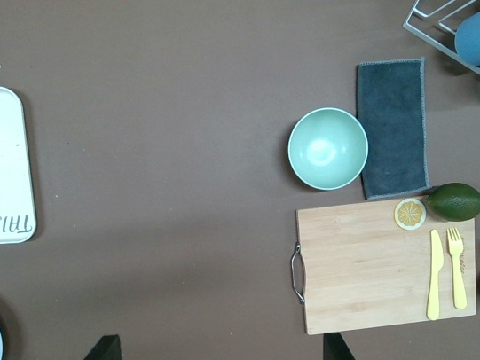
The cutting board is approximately 325 millimetres in width.
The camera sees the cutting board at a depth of 629 millimetres.
